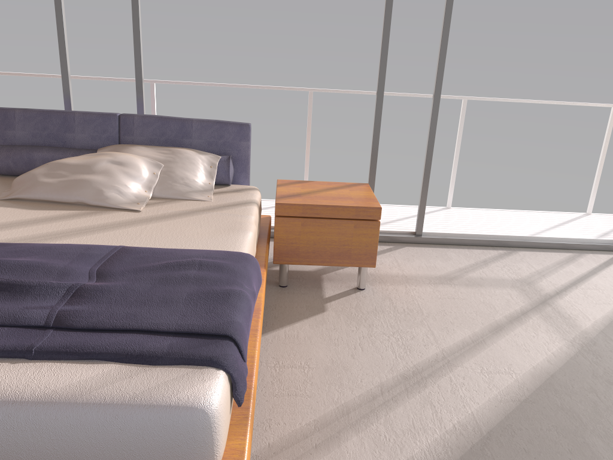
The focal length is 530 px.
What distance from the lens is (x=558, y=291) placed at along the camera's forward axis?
3.48 meters

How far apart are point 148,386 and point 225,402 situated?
21 centimetres

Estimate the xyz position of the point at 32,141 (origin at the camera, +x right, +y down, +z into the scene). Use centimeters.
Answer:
(-175, -56, 338)

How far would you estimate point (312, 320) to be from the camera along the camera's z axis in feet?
9.68

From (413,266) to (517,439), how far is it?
67.8 inches

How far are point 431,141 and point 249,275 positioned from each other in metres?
2.34

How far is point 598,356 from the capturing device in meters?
2.75

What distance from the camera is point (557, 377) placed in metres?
2.56

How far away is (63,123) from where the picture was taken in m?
3.37

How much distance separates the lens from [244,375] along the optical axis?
1645 millimetres

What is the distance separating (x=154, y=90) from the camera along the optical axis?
4480mm

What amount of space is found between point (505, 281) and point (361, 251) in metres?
1.11

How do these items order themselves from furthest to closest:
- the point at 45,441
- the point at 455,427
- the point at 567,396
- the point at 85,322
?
the point at 567,396, the point at 455,427, the point at 85,322, the point at 45,441

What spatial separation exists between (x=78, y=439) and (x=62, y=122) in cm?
254

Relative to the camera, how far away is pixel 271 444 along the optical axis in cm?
203

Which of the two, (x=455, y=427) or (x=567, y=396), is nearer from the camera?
(x=455, y=427)

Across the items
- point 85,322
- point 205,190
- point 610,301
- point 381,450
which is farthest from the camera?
point 610,301

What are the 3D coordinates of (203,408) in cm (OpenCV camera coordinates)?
(-27, 47, 139)

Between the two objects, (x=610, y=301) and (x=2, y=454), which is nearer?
(x=2, y=454)

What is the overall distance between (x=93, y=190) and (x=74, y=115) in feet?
2.69

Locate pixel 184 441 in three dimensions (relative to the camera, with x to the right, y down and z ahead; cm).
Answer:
(-32, 55, 139)

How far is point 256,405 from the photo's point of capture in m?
2.24

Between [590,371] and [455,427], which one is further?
[590,371]
